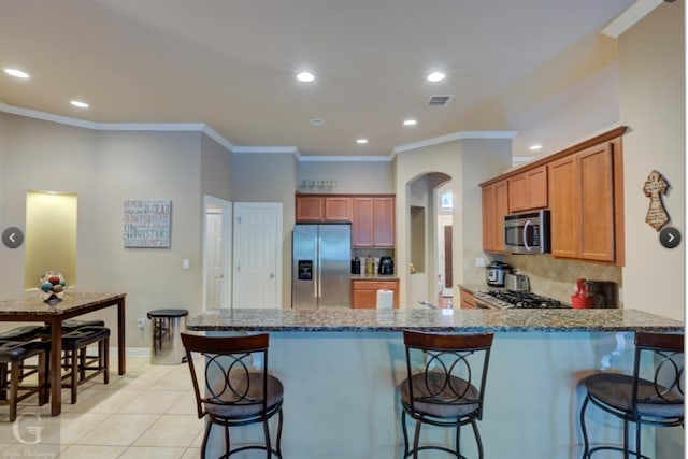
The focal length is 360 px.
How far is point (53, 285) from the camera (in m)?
3.400
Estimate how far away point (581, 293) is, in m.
3.078
